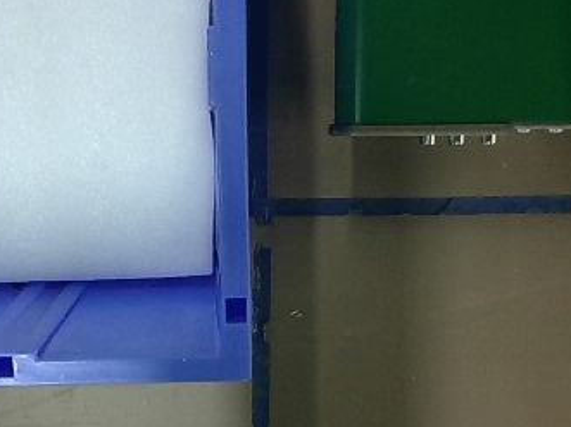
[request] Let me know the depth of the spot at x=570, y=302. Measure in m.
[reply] 0.473 meters
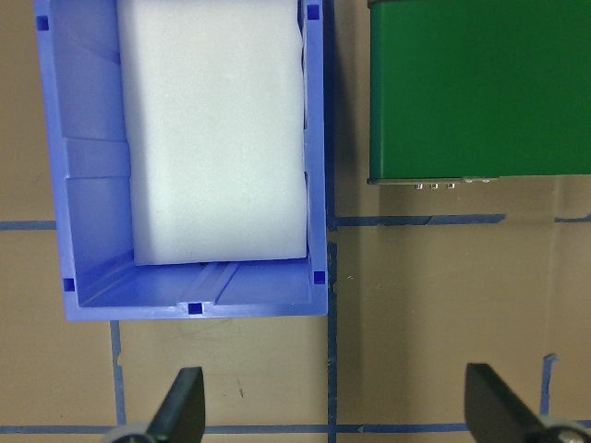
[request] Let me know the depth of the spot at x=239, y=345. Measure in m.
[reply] 0.481 meters
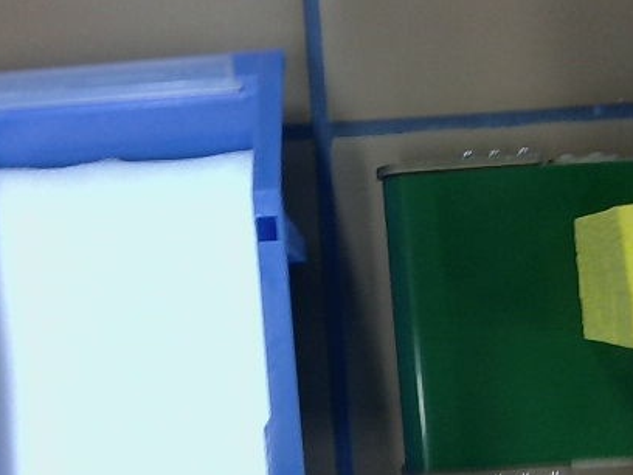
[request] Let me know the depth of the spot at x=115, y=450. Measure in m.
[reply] 0.404 meters
